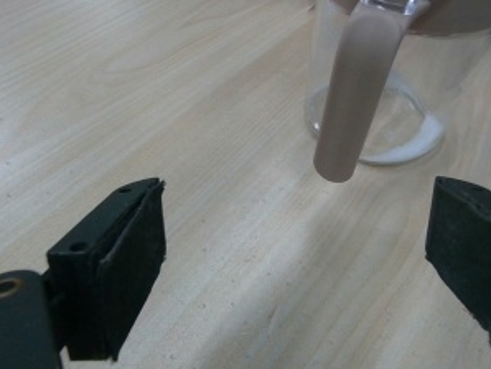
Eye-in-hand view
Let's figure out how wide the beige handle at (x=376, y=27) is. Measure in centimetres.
1.7 cm
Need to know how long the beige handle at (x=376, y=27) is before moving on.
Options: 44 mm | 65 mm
65 mm
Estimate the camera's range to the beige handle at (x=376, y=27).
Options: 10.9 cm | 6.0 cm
10.9 cm
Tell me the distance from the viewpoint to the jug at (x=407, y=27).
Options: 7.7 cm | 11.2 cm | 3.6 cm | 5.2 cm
11.2 cm
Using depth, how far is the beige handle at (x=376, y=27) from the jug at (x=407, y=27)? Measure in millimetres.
11 mm
